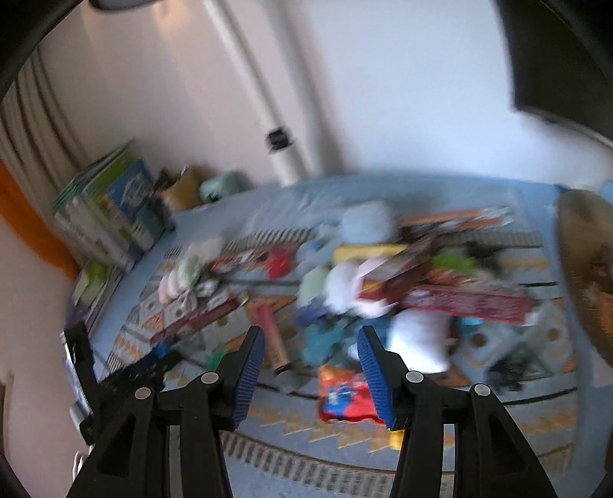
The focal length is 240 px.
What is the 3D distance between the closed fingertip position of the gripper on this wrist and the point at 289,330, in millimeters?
130

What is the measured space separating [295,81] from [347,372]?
0.402 metres

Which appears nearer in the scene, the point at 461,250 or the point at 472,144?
the point at 461,250

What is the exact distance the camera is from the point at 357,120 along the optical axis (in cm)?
32.2

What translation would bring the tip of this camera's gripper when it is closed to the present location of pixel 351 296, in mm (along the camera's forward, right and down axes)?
(79, 40, -10)

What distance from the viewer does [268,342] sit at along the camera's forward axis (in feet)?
0.814

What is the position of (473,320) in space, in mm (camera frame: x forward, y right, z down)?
(178, 158, 50)

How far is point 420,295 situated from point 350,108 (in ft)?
0.998

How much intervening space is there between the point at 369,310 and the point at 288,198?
9.72 inches

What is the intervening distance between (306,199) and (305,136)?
0.120 meters

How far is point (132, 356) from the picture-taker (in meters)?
0.299

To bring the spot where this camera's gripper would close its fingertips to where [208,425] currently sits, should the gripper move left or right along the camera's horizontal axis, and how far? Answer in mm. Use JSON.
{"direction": "left", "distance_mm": 28}

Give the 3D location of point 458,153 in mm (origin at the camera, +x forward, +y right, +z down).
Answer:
(306, 259, -192)

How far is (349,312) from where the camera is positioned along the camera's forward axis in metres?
0.221

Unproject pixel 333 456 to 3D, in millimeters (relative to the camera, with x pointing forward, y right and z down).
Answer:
(153, 23, 163)

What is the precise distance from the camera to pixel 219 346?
266 mm

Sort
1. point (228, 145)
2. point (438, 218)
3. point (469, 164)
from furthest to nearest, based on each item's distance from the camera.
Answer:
point (228, 145) → point (469, 164) → point (438, 218)

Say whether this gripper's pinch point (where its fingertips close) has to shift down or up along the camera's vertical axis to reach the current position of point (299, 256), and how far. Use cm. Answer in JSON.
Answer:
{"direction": "up", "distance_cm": 5.0}

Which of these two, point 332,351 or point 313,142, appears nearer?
point 332,351

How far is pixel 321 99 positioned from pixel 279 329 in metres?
0.345

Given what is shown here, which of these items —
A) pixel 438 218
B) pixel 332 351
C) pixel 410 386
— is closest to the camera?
pixel 410 386

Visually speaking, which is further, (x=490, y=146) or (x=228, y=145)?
(x=228, y=145)

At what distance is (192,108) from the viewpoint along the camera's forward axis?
34.7 cm

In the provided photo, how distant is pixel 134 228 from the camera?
0.467 m

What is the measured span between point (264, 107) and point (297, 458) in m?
0.409

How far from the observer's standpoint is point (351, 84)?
0.904 ft

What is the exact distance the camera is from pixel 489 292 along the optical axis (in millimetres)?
132
